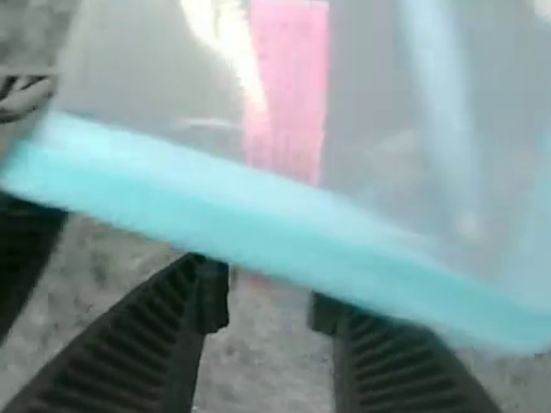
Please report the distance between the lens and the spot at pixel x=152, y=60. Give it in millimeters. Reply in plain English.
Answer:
The depth is 166 mm.
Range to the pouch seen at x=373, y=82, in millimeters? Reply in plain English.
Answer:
About 167 mm from the camera.
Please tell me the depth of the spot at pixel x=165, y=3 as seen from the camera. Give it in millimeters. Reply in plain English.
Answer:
Approximately 166 mm.
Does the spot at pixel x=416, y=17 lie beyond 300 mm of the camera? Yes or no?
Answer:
No.
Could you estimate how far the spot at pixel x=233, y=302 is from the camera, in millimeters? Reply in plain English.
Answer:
Estimated at 218 mm.
